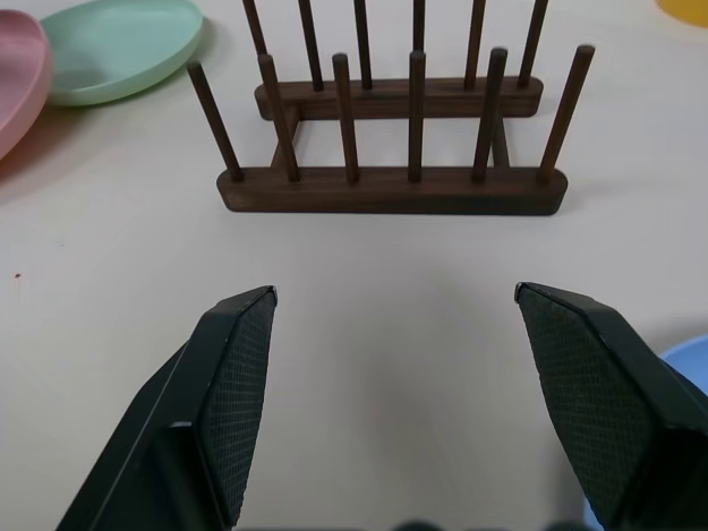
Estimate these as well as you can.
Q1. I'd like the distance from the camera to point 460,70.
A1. ~357 mm

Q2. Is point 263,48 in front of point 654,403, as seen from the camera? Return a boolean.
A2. False

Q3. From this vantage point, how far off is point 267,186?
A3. ~272 mm

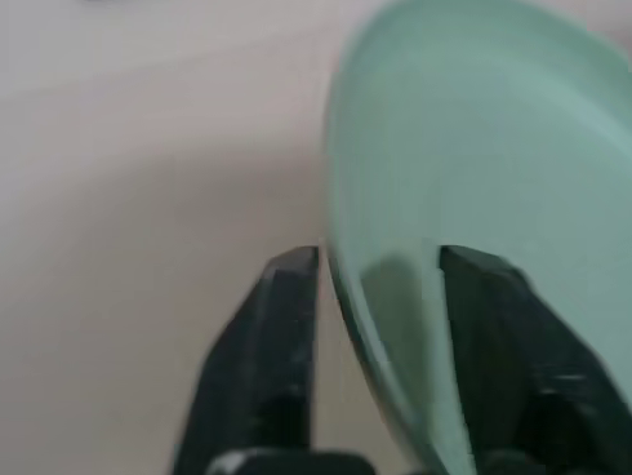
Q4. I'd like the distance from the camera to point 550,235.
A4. ~158 mm

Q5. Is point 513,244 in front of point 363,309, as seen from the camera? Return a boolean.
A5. False

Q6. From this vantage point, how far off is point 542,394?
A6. ~71 mm

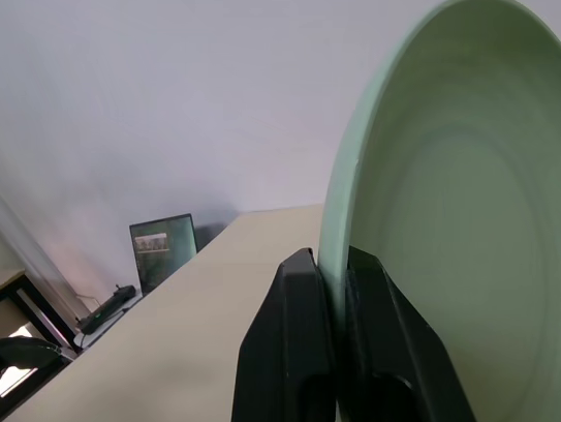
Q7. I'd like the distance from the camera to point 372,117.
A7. ~84 mm

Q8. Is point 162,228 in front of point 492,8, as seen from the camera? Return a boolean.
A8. False

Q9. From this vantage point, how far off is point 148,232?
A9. ~1096 mm

